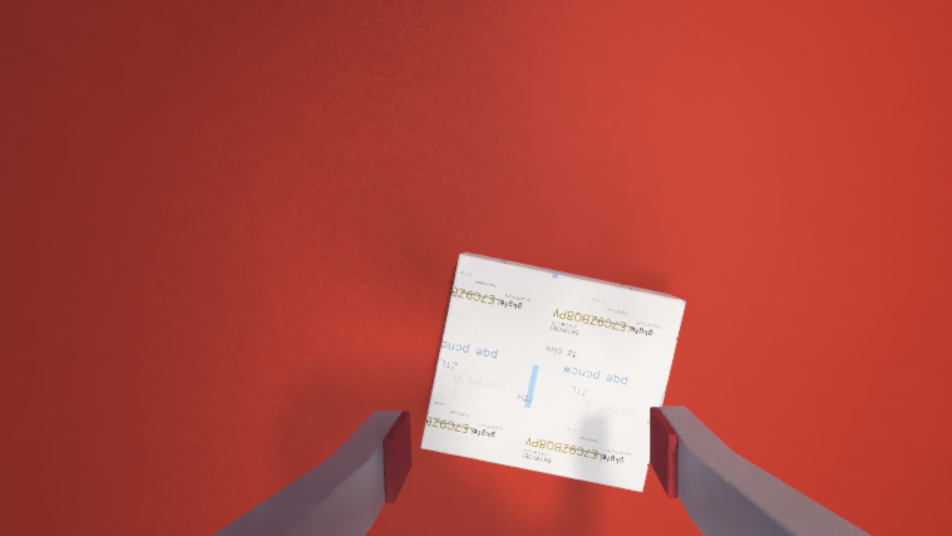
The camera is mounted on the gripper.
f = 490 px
how much to nudge the hand left or right for the box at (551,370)
Tell me briefly. Close to 0.9 centimeters to the right.
left or right to line up w/ the point at (79,377)? Tell me briefly. My answer: left.
what's the side-to-side gap from the fingers to the point at (153,526)
Tell me briefly. 17.9 centimeters to the left, approximately.
Would the box remain out ahead of the end effector after it moves 3 centimeters forward? Yes
Tell me how much farther the gripper must advance to line up with the point at (79,377). Tell me briefly. Estimated 9.1 centimeters.
In the tool frame, where vertically is the point at (153,526) compared with the gripper's line of pointing? Tell me briefly. Should be 8.5 centimeters down.
What's the remaining forward stroke to the point at (153,526)? Tell me briefly. Looks like 9.0 centimeters.
